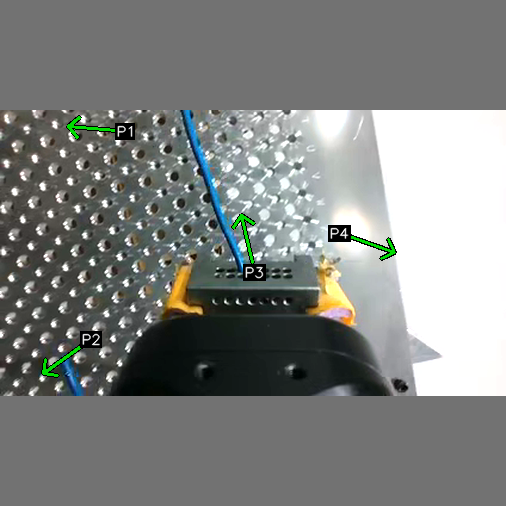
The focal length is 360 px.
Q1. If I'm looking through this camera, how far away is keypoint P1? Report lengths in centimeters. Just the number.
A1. 25

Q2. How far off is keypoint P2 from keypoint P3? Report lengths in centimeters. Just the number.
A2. 19

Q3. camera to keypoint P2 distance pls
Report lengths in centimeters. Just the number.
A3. 27

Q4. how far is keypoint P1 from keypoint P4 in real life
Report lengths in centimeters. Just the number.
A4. 26

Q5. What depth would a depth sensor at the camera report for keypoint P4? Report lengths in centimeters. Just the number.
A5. 28

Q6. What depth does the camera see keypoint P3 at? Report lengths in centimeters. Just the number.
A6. 27

